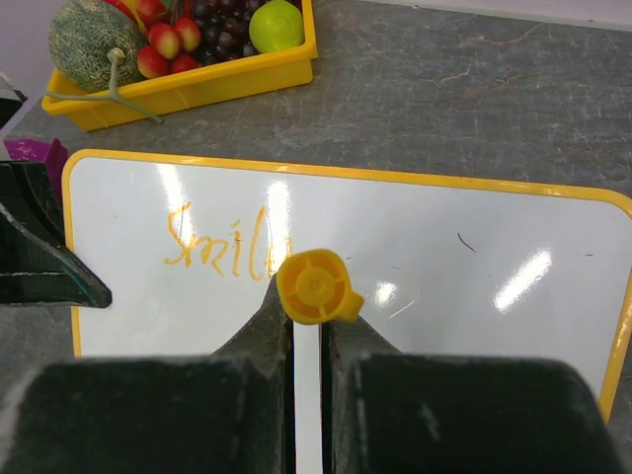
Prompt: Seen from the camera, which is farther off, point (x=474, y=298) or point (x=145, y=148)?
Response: point (x=145, y=148)

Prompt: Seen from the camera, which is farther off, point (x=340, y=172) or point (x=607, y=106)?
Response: point (x=607, y=106)

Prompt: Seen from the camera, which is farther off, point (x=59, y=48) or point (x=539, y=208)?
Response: point (x=59, y=48)

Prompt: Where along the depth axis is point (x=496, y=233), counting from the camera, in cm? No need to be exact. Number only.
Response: 19

